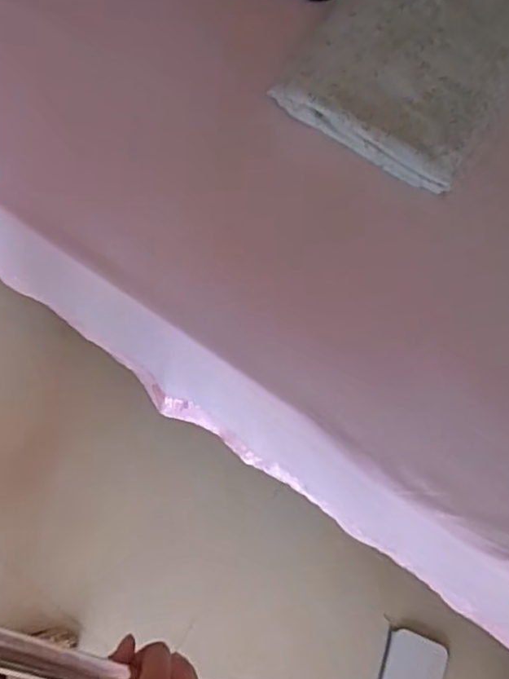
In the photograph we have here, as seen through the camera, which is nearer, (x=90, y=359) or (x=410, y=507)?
(x=410, y=507)

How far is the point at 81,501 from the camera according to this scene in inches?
53.26

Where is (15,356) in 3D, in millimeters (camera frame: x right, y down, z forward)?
(-623, 43, 1517)

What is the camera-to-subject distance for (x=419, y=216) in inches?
35.10

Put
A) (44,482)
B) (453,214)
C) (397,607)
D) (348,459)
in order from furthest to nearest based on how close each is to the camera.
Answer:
(44,482) > (397,607) > (453,214) > (348,459)

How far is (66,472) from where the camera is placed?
1.405 m

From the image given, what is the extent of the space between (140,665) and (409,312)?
59.0 cm

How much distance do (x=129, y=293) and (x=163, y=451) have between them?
61.8 centimetres

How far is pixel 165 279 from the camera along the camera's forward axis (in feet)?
2.758

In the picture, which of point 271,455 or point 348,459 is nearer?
point 348,459

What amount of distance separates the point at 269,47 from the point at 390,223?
16.93 inches

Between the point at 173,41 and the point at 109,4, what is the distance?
0.144 m

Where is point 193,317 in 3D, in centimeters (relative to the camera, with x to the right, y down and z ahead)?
(-8.9, -3.3, 84.9)

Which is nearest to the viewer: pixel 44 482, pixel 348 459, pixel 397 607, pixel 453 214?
pixel 348 459

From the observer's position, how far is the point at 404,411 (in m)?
0.837

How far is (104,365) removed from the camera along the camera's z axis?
1.492 meters

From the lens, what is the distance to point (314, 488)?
967 millimetres

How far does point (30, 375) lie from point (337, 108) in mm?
1040

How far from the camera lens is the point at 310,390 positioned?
81.7 centimetres

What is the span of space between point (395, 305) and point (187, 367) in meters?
0.323

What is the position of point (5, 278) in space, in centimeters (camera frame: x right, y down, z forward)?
(-46.6, -11.4, 107.8)

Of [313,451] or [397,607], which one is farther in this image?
[397,607]

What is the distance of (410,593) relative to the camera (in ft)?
3.839
